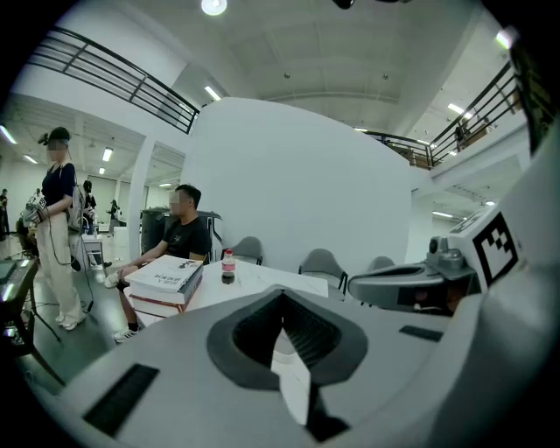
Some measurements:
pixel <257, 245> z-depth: 1.72 m
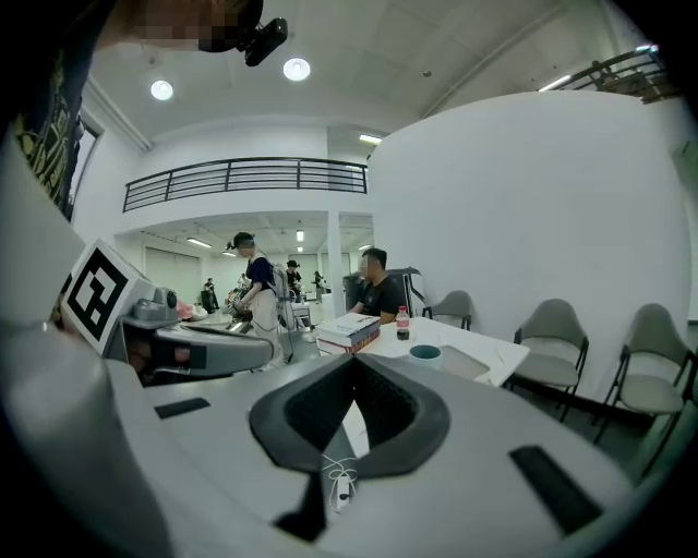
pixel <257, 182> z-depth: 2.95 m
